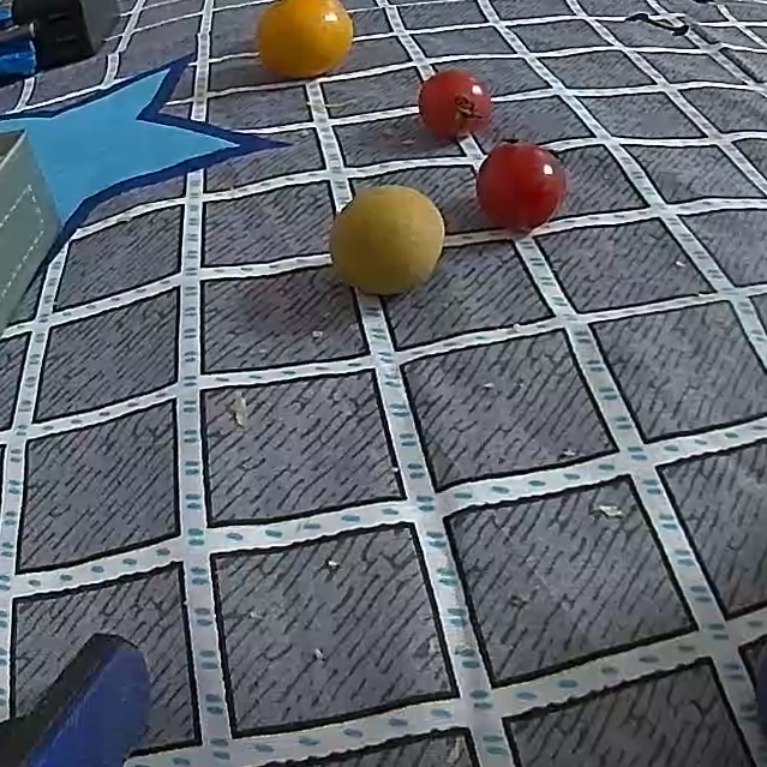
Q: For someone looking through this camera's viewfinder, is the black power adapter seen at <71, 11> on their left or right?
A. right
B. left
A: B
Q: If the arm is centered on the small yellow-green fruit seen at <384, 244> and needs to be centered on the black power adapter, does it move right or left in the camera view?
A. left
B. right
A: A
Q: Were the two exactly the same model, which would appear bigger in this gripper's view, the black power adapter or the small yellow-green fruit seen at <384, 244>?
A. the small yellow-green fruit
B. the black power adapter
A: A
